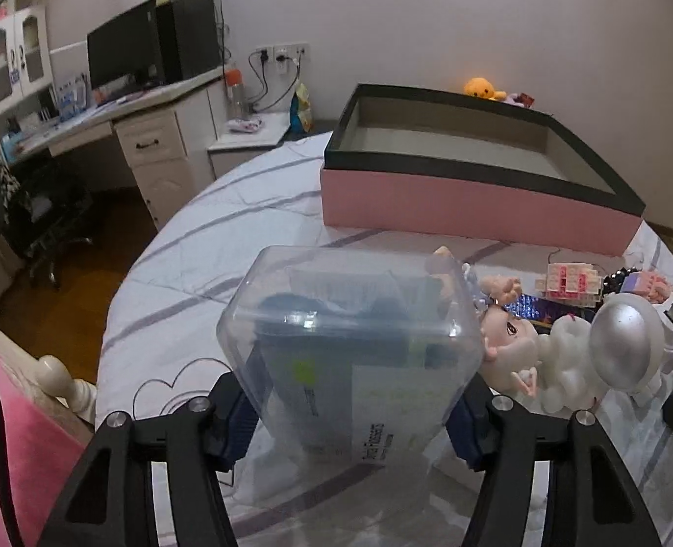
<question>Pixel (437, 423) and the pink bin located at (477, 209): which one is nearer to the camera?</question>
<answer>pixel (437, 423)</answer>
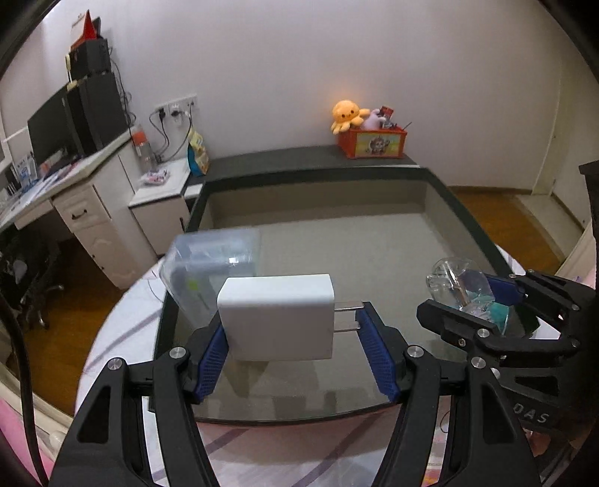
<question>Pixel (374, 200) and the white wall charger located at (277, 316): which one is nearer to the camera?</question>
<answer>the white wall charger located at (277, 316)</answer>
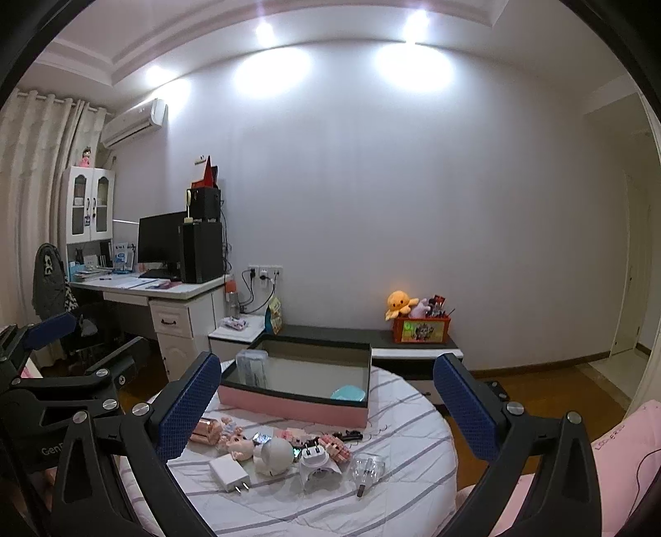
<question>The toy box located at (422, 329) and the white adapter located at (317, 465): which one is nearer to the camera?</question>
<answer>the white adapter</answer>
